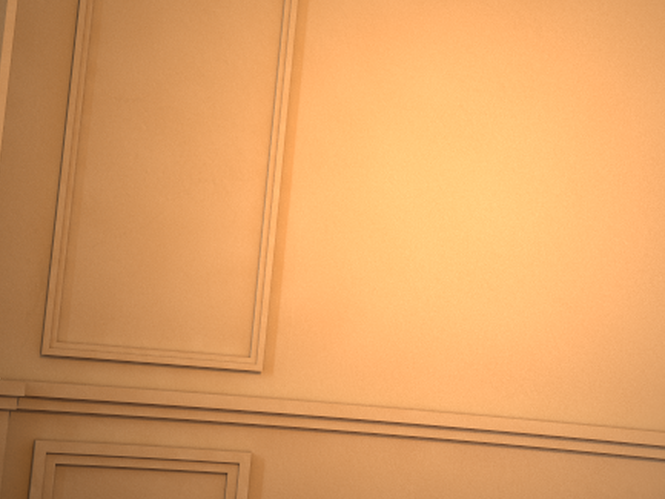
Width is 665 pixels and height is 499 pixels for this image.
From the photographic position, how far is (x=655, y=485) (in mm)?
4437

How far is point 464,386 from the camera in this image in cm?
456

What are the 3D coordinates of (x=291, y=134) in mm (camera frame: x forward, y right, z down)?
(4587, -137, -386)

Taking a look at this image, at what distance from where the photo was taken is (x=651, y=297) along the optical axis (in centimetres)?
449

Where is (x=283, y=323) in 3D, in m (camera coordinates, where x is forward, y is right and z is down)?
(4.55, -0.16, 0.24)

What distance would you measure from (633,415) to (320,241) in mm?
1195

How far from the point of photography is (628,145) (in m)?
4.55

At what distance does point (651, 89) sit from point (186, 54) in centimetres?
156

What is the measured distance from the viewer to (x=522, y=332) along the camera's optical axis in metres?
4.56

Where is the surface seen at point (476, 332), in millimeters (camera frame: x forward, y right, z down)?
(4571, 487, 280)

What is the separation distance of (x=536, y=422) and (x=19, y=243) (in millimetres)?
1762

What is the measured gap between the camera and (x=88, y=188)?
4.42 m

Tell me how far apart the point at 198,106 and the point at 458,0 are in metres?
0.96

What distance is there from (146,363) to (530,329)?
4.17 feet

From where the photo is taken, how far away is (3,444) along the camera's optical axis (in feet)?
14.0

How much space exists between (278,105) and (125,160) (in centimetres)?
54

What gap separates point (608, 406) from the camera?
14.7ft

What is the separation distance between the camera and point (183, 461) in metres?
4.45
